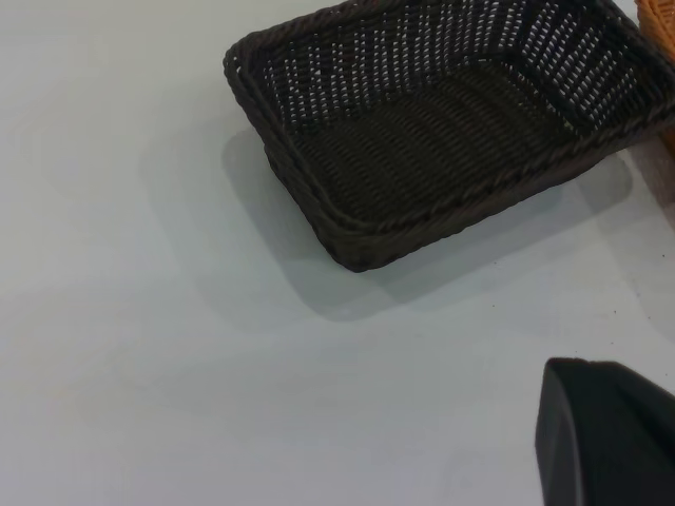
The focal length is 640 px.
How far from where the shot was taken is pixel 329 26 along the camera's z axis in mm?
471

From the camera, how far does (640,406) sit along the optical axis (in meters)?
0.105

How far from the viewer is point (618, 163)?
531mm

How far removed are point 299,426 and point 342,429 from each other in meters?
0.027

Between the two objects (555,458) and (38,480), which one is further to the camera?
(38,480)

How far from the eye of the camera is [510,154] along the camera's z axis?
510mm

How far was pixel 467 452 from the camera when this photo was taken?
400 millimetres

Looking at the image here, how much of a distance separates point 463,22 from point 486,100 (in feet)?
0.218

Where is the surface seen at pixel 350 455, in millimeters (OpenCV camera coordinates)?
(4, 119, 395)

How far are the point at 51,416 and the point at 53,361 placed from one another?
37mm

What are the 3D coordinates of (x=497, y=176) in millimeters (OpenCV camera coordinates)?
(94, -52, 398)

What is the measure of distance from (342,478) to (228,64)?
11.21 inches

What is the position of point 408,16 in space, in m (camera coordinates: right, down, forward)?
(0.049, -0.189, 0.501)

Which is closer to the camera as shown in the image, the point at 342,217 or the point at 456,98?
the point at 342,217

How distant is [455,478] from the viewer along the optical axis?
0.392 meters

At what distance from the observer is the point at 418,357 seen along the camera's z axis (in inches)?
16.98

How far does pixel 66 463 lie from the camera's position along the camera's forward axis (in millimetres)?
387

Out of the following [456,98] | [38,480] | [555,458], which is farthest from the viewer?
[456,98]

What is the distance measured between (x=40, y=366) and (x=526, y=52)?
46.0cm

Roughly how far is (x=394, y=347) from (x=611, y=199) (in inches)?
8.61

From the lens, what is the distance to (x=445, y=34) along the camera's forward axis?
0.537m

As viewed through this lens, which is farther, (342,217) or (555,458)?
(342,217)

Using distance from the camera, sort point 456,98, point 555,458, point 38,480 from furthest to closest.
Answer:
point 456,98 → point 38,480 → point 555,458
